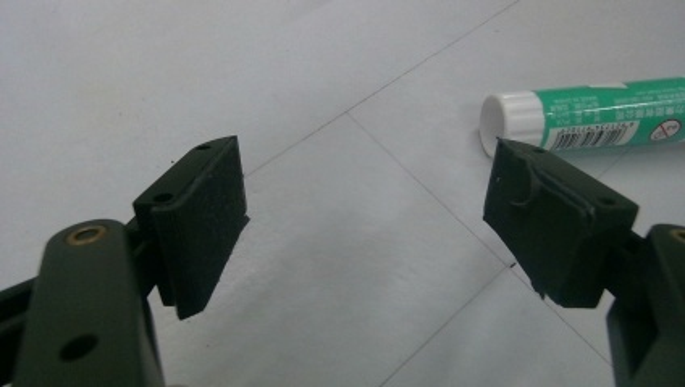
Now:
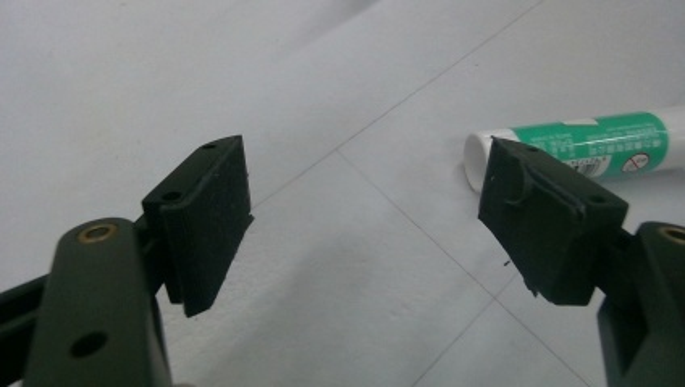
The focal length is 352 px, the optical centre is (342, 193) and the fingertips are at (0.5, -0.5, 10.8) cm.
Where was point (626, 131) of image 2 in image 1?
[658, 95]
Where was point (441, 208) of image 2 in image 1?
[454, 174]
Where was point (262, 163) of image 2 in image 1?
[268, 124]
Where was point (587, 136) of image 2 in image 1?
[614, 99]
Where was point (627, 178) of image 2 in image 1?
[655, 147]
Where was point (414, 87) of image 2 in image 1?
[430, 52]
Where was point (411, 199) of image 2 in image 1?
[422, 163]
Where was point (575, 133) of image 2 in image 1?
[602, 95]
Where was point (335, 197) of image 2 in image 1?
[343, 159]
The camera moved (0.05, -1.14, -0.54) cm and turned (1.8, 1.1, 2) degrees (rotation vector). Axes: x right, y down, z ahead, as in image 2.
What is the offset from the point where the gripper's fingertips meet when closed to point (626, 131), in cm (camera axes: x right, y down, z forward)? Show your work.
Same point in image 1: (658, 95)
Lens distortion: small
Without the rotation = (658, 95) rotated by (-1.8, -1.1, -2) degrees = (640, 98)
Parallax in y = 98 - 131 = -33 px
Pixels from centre = 98 - 193 = -95 px
Depth = (focal length * move down - pixels from centre * move ahead) / parallax = (352 * (-1.14) - (-95) * (-0.54)) / (-33) = (-401.28 - 51.3) / (-33) = -452.58 / (-33) = 13.7 cm
Right of the camera: about 11.2 cm
Down from the camera: about -2.5 cm
Offset = (right, down, depth) - fingertips = (11.2, -2.5, 13.7) - (0.5, -0.5, 10.8) = (10.7, -2.0, 2.9) cm
Is that point where the fingertips would close? no
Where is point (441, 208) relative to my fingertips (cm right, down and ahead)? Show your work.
Same point in image 1: (454, 174)
Lens distortion: small
Without the rotation = (454, 174) rotated by (-1.8, -1.1, -2) degrees = (446, 181)
Parallax in y = 181 - 208 = -27 px
Pixels from centre = 181 - 193 = -12 px
Depth = (focal length * move down - pixels from centre * move ahead) / parallax = (352 * (-1.14) - (-12) * (-0.54)) / (-27) = (-401.28 - 6.48) / (-27) = -407.76 / (-27) = 15.1 cm
Right of the camera = (x - centre x) * depth / focal length = (441 - 342) * 15.1 / 352 = 4.2 cm
Down from the camera = (y - centre y) * depth / focal length = (208 - 193) * 15.1 / 352 = 0.6 cm
Offset = (right, down, depth) - fingertips = (4.2, 0.6, 15.1) - (0.5, -0.5, 10.8) = (3.7, 1.1, 4.3) cm
Is that point where the fingertips would close? no
